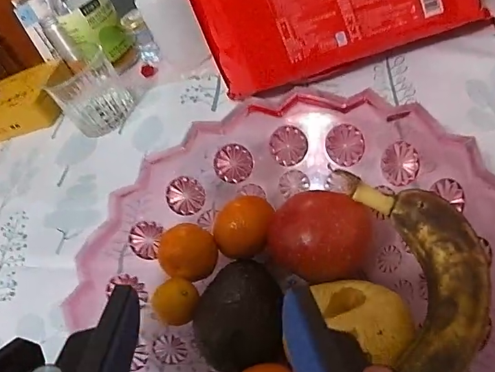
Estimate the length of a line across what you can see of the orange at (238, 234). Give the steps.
Actual size ~ 4.2 cm
Edges: (233, 258), (249, 196)
Size in pixels = sqrt((249 - 233)**2 + (258 - 196)**2) = 64 px
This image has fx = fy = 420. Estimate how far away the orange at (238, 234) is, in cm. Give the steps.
Depth = focal length * actual size / size in pixels = 420 * 4.2 / 64 = 27.6 cm
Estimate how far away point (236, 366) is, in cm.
22.4
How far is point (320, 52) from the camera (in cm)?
36.5
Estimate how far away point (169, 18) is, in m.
0.46
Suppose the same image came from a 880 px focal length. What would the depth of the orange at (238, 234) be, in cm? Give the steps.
Depth = focal length * actual size / size in pixels = 880 * 4.2 / 64 = 57.8 cm
